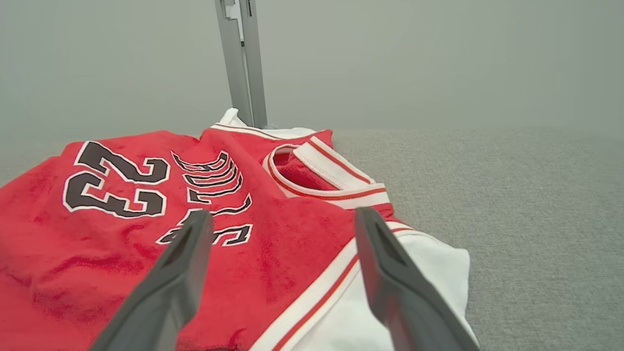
the point at (232, 116) vs the point at (89, 173) farther ... The point at (232, 116)
the point at (257, 70) vs the point at (233, 310) farther ... The point at (257, 70)
the point at (116, 344) vs the point at (321, 81) farther ... The point at (321, 81)
the point at (333, 126) depth estimate ... 80.5 centimeters
the point at (233, 310) ↔ the point at (257, 70) distance ... 62.2 centimeters
